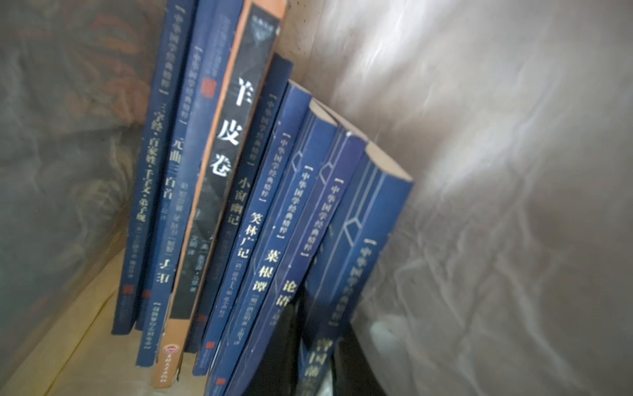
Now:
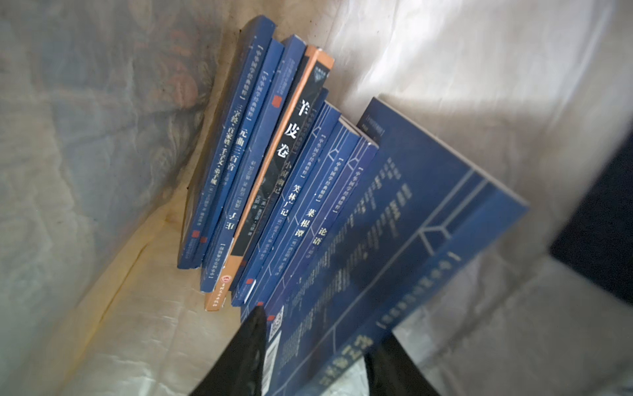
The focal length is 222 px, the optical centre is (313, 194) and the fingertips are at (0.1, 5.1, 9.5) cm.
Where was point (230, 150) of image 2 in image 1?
[161, 170]
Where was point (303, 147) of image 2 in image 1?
[264, 155]
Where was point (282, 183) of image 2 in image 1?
[239, 209]
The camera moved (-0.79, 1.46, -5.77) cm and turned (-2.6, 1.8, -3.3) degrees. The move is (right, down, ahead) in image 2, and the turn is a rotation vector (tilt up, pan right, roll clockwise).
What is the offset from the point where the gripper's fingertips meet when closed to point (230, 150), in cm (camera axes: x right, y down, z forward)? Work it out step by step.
Same point in image 1: (161, 170)
Lens distortion: small
Without the rotation = (161, 170) rotated by (2.6, -1.8, 3.3) degrees = (151, 150)
Shift in x = 151 − 230 = -79 px
Pixels from centre = 151 − 313 = -162 px
Depth = (focal length × move right − pixels from centre × move ahead) ÷ shift = (222 × (-0.79) − (-162) × (-5.77)) ÷ (-79) = (-175.38 − 934.74) ÷ (-79) = -1110.12 ÷ (-79) = 14.1 cm
Right of the camera ≈ -5.3 cm
Down from the camera ≈ -2.6 cm
Offset = (right, down, depth) − fingertips = (-5.3, -2.6, 14.1) − (0.1, 5.1, 9.5) = (-5.4, -7.7, 4.6) cm
Would the fingertips close on that exact spot? no
